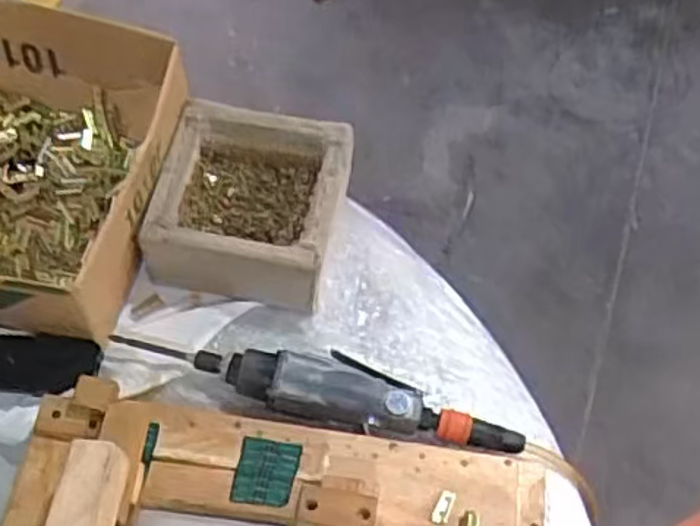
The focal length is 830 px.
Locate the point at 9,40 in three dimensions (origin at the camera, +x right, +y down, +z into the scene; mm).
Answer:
(-361, -229, 891)

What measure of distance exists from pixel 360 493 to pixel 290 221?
301mm

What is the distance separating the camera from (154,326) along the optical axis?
2.513 feet

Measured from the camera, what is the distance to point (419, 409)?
0.703m

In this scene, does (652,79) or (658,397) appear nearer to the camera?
(658,397)

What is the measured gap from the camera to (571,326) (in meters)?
1.709

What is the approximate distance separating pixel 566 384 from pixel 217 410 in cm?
104.4

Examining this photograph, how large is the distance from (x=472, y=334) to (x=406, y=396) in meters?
0.120

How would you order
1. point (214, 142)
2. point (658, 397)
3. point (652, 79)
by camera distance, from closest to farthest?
point (214, 142)
point (658, 397)
point (652, 79)

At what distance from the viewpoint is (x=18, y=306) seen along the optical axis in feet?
2.213

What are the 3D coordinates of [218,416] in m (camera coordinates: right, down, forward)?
(-0.116, 0.136, 0.709)

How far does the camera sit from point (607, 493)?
149.6cm

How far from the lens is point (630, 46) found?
2068 millimetres

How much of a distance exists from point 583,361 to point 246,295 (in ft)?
3.481

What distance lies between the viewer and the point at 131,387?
723 mm

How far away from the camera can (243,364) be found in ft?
2.328

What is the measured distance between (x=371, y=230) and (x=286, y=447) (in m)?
0.274

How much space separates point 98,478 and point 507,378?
0.384 m

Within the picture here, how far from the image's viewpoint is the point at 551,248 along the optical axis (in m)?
1.795

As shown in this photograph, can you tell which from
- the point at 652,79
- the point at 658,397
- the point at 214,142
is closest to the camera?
the point at 214,142

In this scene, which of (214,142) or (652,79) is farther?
(652,79)

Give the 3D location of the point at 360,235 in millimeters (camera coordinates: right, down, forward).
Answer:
(8, -23, 832)
